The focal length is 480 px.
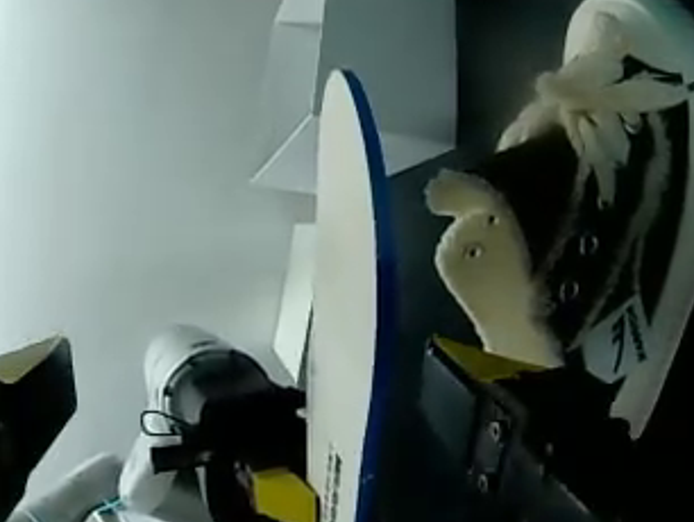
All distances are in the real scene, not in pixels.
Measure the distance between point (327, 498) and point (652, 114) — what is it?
206 mm

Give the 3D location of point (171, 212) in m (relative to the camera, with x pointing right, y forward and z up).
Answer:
(-0.590, 1.528, 0.158)

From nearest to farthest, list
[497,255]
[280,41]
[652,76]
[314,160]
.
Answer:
[652,76] < [497,255] < [314,160] < [280,41]

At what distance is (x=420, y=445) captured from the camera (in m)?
0.407

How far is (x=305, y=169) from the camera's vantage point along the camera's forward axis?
579 millimetres

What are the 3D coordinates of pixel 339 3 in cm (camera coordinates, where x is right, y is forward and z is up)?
(0.0, 38.9, 23.1)

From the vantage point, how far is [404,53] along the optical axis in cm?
41.2

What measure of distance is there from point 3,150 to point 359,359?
170.1cm

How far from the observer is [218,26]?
1.515 meters

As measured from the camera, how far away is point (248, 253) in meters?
1.626

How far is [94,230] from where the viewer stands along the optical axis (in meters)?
1.448

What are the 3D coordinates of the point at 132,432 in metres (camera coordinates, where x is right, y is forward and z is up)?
(-0.737, 1.539, -0.653)

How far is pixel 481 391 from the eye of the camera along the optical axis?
9.0 cm

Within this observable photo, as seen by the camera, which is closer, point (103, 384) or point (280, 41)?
point (280, 41)

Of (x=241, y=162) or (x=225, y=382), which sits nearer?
(x=225, y=382)

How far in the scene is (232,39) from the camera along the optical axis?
153.6 cm

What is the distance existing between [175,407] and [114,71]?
1.474 metres

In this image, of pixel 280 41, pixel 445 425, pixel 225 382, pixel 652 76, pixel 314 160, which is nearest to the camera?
pixel 445 425

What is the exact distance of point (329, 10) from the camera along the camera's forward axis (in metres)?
0.386

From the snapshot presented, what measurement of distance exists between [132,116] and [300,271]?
2.543 ft

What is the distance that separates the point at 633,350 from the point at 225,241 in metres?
1.520

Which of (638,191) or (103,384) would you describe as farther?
(103,384)

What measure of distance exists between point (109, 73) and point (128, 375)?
107.2 centimetres
